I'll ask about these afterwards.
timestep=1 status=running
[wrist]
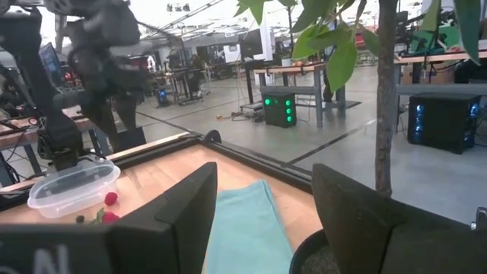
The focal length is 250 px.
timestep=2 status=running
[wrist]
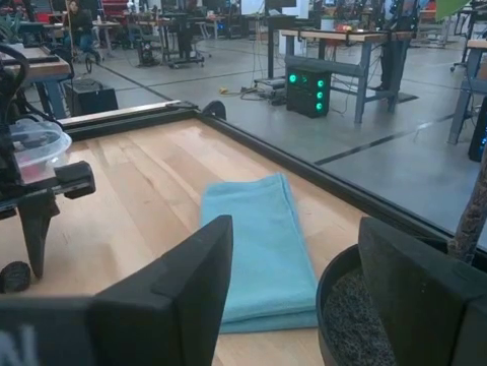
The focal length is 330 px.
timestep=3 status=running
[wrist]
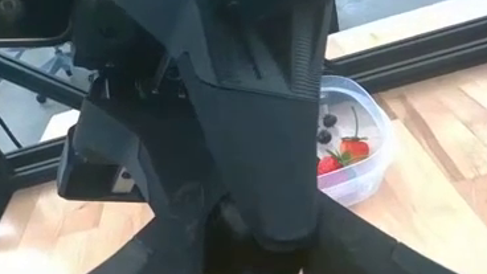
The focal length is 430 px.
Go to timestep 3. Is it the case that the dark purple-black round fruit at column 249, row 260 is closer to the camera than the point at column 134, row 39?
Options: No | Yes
Yes
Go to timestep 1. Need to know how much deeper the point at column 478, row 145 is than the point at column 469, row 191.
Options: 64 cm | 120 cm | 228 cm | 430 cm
64 cm
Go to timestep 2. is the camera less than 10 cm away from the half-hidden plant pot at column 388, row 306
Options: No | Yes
Yes
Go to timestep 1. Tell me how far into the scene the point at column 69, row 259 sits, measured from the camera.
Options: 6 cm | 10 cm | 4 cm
4 cm
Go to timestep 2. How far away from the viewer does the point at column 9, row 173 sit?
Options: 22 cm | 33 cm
33 cm
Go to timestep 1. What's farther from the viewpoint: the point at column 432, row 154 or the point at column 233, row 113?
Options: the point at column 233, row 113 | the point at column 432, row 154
the point at column 233, row 113
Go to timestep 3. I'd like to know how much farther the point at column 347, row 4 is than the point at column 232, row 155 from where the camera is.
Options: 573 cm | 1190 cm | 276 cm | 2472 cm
276 cm
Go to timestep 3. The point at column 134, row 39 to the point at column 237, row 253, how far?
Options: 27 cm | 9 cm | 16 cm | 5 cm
9 cm
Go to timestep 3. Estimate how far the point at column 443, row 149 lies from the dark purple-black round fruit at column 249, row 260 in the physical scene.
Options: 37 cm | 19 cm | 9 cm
37 cm
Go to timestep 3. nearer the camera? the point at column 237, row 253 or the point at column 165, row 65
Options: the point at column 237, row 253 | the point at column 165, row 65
the point at column 237, row 253
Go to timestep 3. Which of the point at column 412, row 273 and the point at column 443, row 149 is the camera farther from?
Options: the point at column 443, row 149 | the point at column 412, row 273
the point at column 443, row 149
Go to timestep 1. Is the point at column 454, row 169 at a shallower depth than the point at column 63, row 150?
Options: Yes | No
No
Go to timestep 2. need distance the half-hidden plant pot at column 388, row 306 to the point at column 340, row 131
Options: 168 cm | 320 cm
320 cm
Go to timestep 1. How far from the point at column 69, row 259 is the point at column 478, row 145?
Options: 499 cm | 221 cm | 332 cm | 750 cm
332 cm
